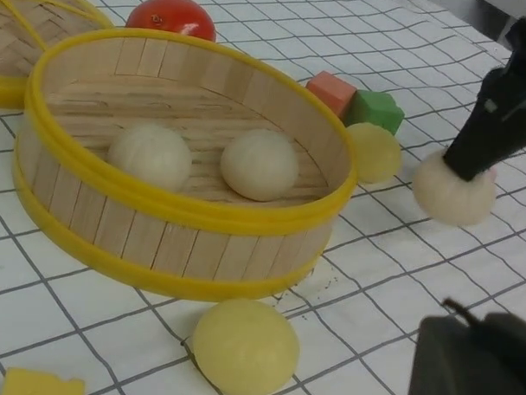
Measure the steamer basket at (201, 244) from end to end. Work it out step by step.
Actual size ≈ 19.3 cm
Edge pixels: (26, 115), (335, 218)
Size in the image = √((335 − 26)² + (218 − 115)²) = 326 px
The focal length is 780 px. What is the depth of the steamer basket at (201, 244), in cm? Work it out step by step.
Distance = focal length × actual size / size in the image = 780 × 19.3 / 326 = 46.2 cm
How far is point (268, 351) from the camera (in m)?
0.397
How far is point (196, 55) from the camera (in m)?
0.596
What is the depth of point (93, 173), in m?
0.429
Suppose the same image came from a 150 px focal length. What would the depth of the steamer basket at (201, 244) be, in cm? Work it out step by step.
Distance = focal length × actual size / size in the image = 150 × 19.3 / 326 = 8.9 cm
